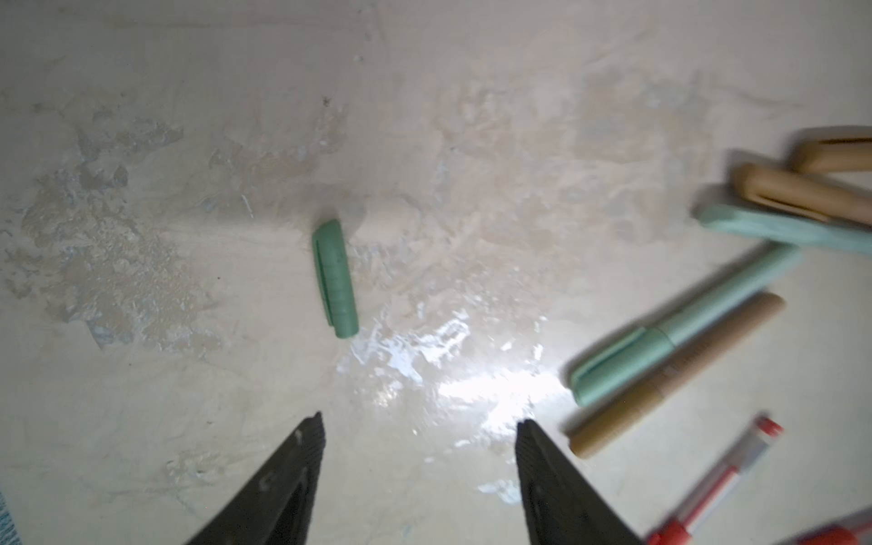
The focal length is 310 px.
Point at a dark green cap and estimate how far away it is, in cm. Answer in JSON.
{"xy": [334, 278], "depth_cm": 15.6}
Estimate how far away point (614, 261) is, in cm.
16.8
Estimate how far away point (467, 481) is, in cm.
19.5
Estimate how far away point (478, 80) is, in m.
0.149
